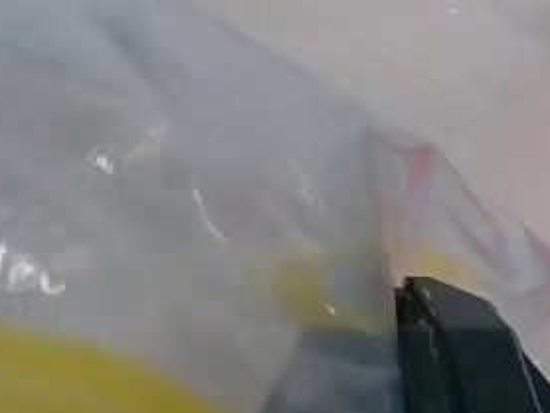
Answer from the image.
(1) Please estimate how far the surface at (x=477, y=323) lies from the surface at (x=430, y=402).
(1) 25 mm
(2) 12 mm
Solution: 2
(2) Please estimate how far the surface at (x=529, y=40) lies from the surface at (x=475, y=372).
(1) 333 mm
(2) 222 mm
(3) 148 mm
(4) 499 mm
Solution: 1
(3) Please estimate how far the surface at (x=503, y=14) lies from the surface at (x=465, y=396).
(1) 564 mm
(2) 341 mm
Solution: 2
(4) Estimate the distance from the camera to the surface at (x=477, y=323).
(1) 146 mm
(2) 273 mm
(3) 78 mm
Solution: 3
